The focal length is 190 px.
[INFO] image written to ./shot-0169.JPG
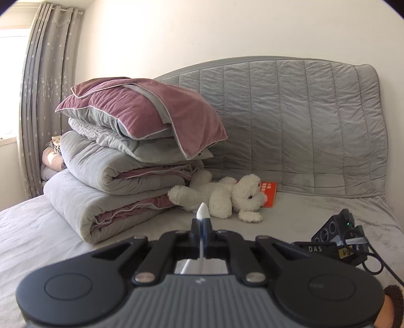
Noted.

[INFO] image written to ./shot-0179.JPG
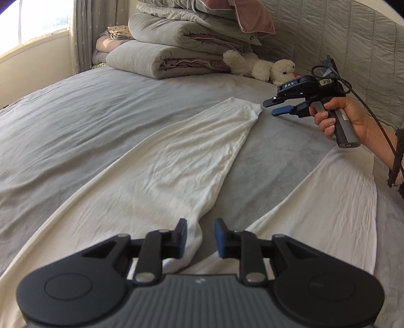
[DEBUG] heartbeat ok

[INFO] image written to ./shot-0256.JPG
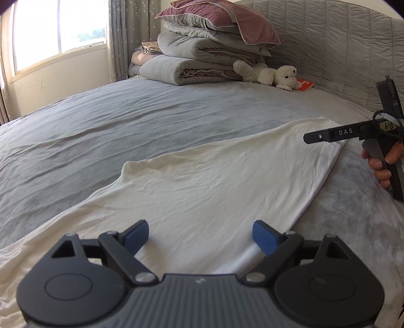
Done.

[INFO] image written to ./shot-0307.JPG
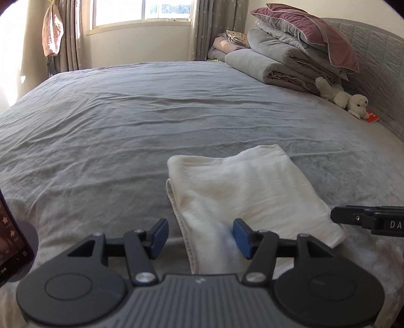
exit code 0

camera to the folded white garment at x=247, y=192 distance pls 19.4cm
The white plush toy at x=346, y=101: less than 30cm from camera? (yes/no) No
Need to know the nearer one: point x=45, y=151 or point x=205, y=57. Point x=45, y=151
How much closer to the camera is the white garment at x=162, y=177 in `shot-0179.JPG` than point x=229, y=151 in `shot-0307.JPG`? 6.4cm
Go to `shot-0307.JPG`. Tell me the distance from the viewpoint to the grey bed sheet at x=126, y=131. 32.7cm
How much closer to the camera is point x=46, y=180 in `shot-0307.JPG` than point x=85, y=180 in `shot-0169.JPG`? 29.7cm
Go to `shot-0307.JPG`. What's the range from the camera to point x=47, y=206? 17.5cm
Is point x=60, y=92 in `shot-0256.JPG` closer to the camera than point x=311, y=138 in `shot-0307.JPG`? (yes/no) No
